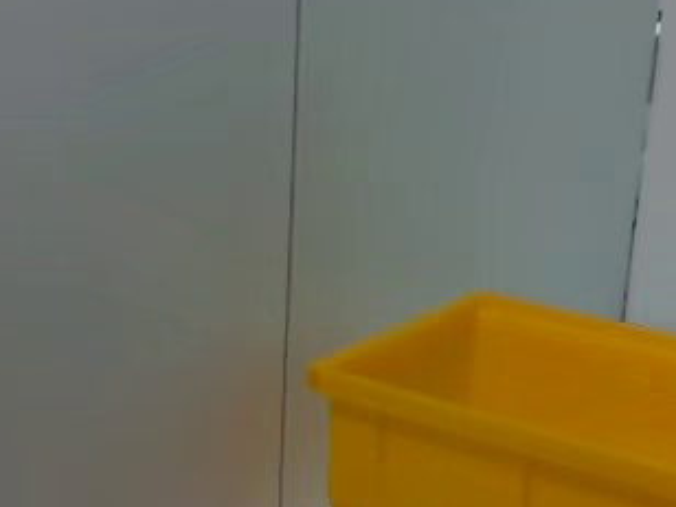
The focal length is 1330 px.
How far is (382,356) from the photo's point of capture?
0.56 m

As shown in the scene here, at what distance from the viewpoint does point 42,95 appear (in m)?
0.46

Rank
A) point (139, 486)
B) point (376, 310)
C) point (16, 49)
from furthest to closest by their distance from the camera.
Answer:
point (376, 310) > point (139, 486) > point (16, 49)

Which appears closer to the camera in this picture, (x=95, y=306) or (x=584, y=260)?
(x=95, y=306)

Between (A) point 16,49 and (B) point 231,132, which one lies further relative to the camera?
(B) point 231,132

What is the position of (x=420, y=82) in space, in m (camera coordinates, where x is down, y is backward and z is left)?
(-0.085, -0.677, -0.041)

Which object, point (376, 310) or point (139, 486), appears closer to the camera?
point (139, 486)

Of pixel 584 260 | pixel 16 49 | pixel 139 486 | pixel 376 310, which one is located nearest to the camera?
pixel 16 49

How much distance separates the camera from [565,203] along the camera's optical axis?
0.85m

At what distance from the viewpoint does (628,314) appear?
97.5 cm

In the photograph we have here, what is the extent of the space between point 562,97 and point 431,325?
27.1cm

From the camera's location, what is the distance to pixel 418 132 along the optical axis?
0.68 meters

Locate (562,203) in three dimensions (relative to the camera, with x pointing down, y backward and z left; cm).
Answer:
(-3.1, -84.7, -13.8)

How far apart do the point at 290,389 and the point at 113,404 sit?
124 millimetres

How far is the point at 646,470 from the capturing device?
45.9 centimetres

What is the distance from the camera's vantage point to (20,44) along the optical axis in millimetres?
451

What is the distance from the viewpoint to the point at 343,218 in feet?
2.10

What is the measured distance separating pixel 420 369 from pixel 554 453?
12.0cm

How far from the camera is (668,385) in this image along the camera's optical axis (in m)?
0.59

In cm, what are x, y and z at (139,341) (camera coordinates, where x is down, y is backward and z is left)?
(3.5, -53.1, 8.0)

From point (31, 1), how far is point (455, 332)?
25.8 centimetres

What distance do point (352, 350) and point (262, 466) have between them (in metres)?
0.10

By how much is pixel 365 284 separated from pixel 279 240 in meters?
0.08
